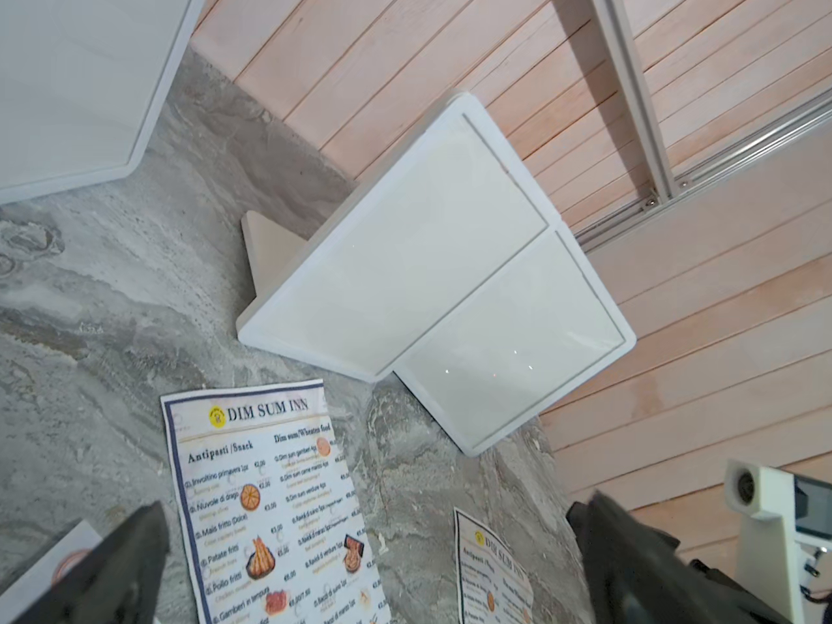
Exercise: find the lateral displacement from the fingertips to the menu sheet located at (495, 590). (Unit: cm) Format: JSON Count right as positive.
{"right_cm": 11.4}
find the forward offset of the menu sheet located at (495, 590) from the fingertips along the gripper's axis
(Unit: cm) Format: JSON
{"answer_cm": 17.5}
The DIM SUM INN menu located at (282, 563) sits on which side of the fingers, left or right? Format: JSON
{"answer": "left"}
